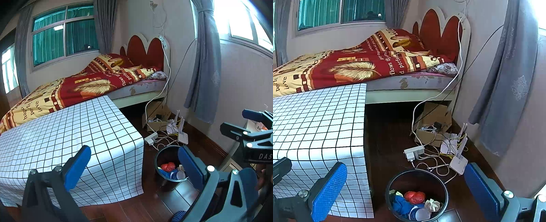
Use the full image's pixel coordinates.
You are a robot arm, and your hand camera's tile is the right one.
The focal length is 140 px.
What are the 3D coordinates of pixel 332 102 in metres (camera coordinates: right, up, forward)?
(-0.359, 0.045, 0.588)

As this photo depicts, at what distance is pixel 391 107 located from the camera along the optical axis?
145.9cm

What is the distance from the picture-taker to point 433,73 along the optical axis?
3.210 ft

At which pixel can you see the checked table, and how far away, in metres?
[296,122], 0.438 metres

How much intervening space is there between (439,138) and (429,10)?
145.0 cm

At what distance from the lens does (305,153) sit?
322 mm

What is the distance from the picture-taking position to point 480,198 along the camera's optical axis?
7.5 centimetres

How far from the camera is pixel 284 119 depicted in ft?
1.47

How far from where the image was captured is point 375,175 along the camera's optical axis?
2.483ft

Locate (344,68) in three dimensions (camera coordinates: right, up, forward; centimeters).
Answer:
(-40.9, 27.9, 80.3)

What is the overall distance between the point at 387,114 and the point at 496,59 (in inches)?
41.13

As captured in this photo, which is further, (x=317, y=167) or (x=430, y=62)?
(x=430, y=62)

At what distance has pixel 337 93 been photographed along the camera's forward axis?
0.67 metres

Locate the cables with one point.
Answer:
[436,156]

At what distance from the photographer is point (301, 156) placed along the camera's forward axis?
315 mm

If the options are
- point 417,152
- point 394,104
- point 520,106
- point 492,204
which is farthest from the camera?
point 394,104

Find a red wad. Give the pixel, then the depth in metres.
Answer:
(415, 197), 0.559 metres

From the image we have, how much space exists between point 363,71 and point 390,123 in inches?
21.68

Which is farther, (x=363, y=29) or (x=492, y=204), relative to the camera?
(x=363, y=29)

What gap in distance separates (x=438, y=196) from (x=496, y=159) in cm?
48.5
